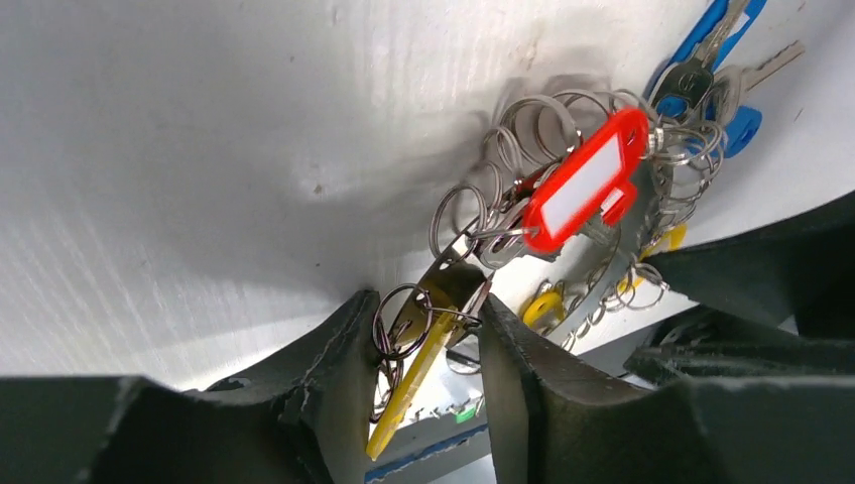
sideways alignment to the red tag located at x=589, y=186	4.7 centimeters right.
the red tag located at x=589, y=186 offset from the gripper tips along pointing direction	1.5 centimeters.
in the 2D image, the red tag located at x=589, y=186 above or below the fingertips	Above.
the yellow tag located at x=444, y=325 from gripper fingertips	1.4 centimeters.
